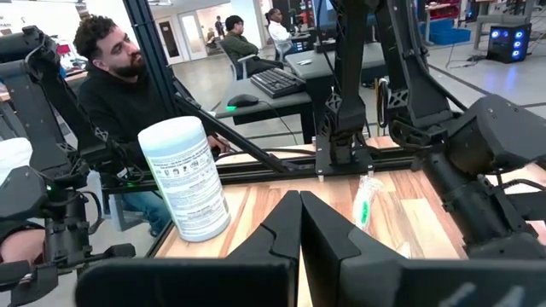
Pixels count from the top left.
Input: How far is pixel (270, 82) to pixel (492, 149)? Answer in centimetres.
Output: 98.7 centimetres
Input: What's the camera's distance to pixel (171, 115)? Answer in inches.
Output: 23.8 inches
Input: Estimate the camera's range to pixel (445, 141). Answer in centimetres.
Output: 32.2 centimetres
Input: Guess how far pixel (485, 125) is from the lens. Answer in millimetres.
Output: 267 millimetres
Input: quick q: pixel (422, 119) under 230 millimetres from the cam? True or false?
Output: false
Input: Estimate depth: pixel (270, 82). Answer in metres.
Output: 1.175 metres
